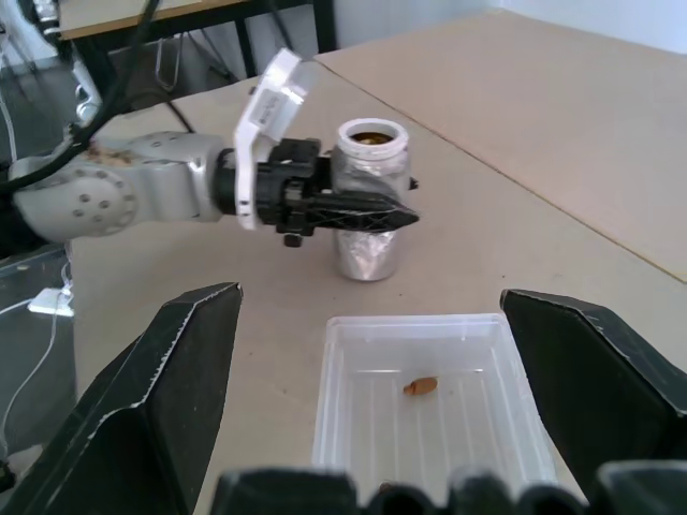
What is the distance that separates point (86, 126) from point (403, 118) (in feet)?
1.18

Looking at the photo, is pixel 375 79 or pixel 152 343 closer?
pixel 152 343

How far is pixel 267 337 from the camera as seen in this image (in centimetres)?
29.4

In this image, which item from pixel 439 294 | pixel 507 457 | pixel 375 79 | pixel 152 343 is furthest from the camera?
pixel 375 79

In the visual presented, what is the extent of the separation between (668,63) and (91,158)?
2.271 ft

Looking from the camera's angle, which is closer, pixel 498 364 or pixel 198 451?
pixel 198 451

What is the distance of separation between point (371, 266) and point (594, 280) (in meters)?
0.16

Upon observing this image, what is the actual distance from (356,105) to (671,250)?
1.257 ft

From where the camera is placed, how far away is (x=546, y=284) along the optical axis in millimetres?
303

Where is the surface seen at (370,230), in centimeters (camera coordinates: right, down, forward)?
(2.1, -1.7, 27.0)

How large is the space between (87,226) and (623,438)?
0.961 feet

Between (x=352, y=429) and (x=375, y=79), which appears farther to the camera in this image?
(x=375, y=79)

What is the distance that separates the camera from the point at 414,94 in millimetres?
562

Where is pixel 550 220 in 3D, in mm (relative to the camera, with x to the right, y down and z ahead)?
(177, -31, 352)

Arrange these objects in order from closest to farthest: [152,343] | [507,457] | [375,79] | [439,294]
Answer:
1. [152,343]
2. [507,457]
3. [439,294]
4. [375,79]

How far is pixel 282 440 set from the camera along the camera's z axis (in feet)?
0.79

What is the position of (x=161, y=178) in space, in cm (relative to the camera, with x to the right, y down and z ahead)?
(-11.0, -4.9, 26.3)

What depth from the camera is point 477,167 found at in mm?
419

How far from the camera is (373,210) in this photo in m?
0.26

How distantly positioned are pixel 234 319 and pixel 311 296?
220mm

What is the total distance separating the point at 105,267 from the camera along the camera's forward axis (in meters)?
0.36

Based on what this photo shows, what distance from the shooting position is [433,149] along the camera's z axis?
0.45 meters

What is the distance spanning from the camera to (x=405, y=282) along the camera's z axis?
1.040 feet
